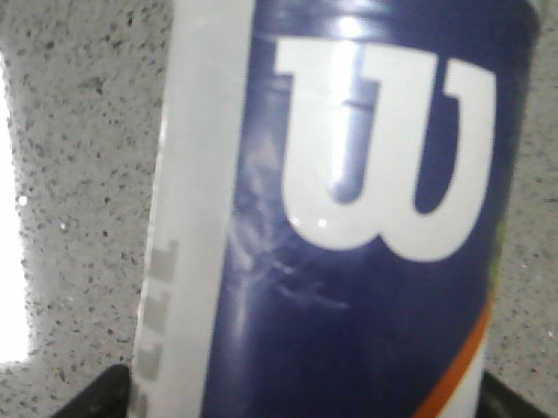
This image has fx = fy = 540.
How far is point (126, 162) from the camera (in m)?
0.202
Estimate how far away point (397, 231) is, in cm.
8.0
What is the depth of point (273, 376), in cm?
7.9
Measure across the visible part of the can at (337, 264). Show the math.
True span ≈ 5.7 cm
Endpoints: (149, 243), (492, 283)
Span in pixels = √((492 - 149)² + (283 - 243)²) = 345 px
